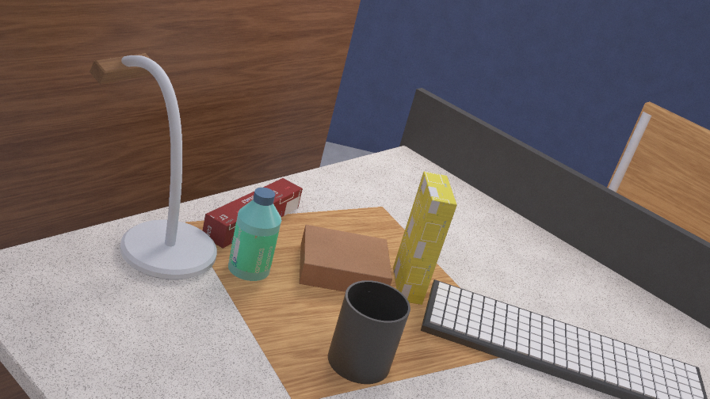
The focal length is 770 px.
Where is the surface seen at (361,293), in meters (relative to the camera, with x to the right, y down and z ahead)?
(0.009, 0.126, 1.034)

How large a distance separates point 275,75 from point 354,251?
0.591m

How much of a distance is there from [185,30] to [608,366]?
928mm

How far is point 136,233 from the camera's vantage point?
1148mm

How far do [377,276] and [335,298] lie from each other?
7.1 centimetres

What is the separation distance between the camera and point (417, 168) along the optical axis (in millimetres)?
1627

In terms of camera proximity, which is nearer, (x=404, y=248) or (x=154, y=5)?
(x=404, y=248)

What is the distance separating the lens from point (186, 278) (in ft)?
3.621

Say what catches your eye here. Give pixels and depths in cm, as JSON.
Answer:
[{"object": "box", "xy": [424, 236], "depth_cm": 113.2}, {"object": "mug", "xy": [364, 336], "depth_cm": 97.0}, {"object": "keyboard", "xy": [557, 347], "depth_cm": 115.4}]

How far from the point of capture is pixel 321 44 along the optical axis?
5.620 feet

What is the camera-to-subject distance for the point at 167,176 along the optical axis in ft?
5.152

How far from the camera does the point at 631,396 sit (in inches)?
43.36

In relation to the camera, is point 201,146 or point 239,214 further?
point 201,146

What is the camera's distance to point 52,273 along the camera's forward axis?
1051 millimetres

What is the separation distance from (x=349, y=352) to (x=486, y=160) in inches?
27.80

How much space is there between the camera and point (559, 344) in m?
1.160

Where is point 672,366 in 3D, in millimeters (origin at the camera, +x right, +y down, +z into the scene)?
(488, 257, 1185)

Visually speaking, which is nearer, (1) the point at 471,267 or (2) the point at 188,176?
(1) the point at 471,267
